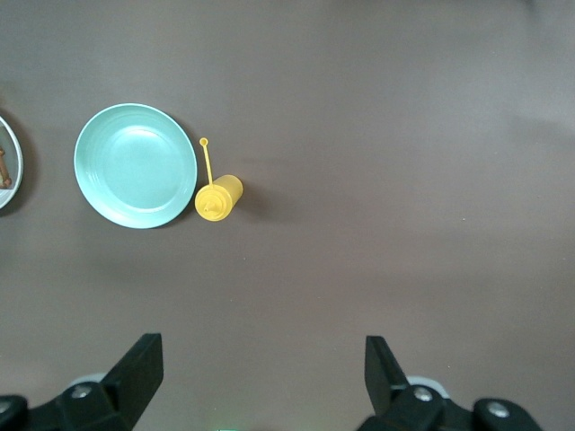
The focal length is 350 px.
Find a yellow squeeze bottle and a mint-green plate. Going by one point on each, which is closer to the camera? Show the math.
Yellow squeeze bottle: at (218, 198), depth ≈ 43.1 cm
Mint-green plate: at (135, 166), depth ≈ 57.3 cm
Compare the depths: 43.1 < 57.3
Closer to the camera: yellow squeeze bottle
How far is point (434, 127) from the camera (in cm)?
55.9
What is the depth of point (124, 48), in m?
0.541
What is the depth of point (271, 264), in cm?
60.9
